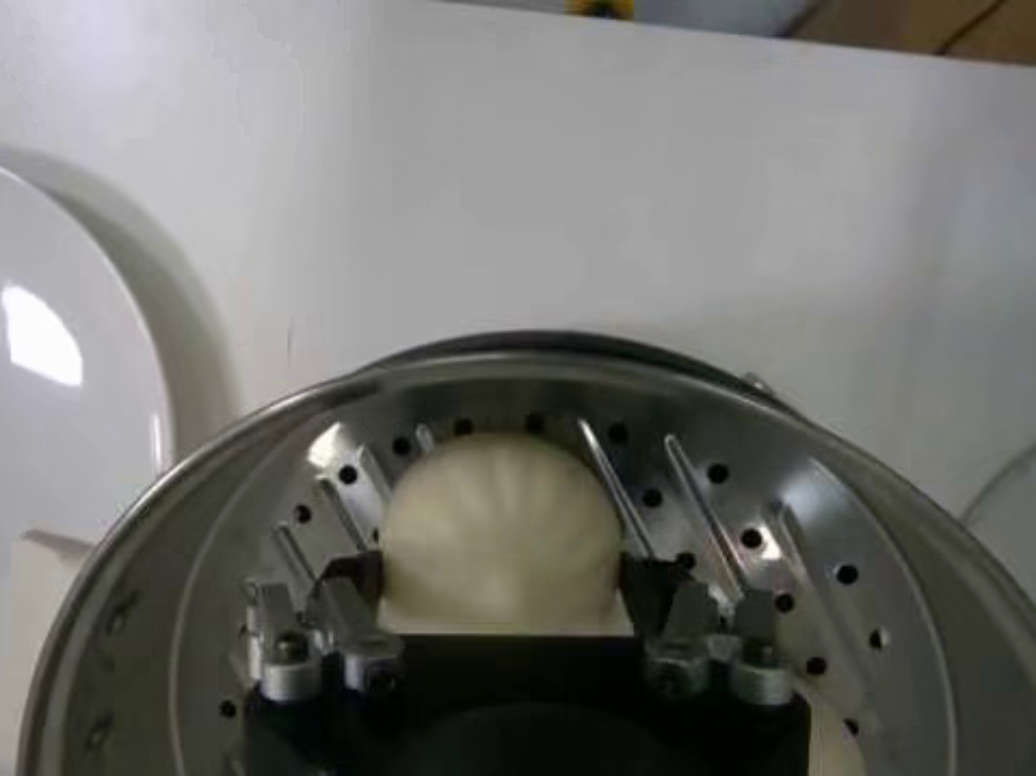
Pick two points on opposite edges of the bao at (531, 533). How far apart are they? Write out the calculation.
Actual span ≈ 8.3 cm
Endpoints: (379, 533), (621, 533)
Span in pixels = 621 − 379 = 242 px
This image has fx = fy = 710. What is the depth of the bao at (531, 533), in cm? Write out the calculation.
Depth = focal length × actual span / span in pixels = 710 × 8.3 / 242 = 24.4 cm
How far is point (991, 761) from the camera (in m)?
0.219
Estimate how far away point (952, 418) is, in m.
0.361
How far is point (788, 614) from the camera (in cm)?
24.1
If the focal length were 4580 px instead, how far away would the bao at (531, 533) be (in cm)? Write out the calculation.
Depth = focal length × actual span / span in pixels = 4580 × 8.3 / 242 = 157.1 cm
